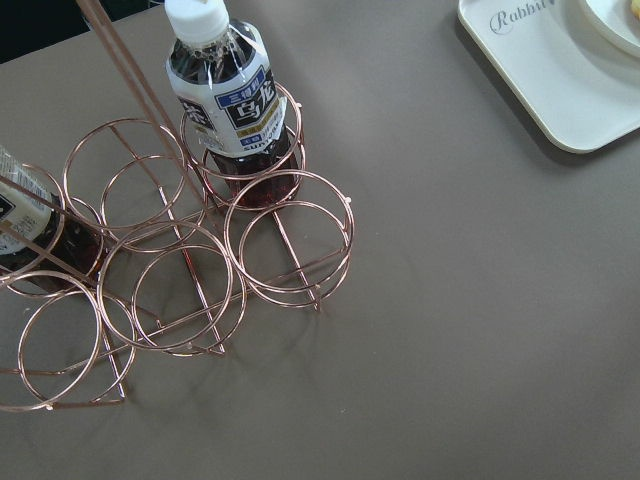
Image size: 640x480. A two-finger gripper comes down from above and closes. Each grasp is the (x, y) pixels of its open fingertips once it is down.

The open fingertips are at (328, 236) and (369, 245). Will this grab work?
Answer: Yes

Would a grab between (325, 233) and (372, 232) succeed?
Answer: Yes

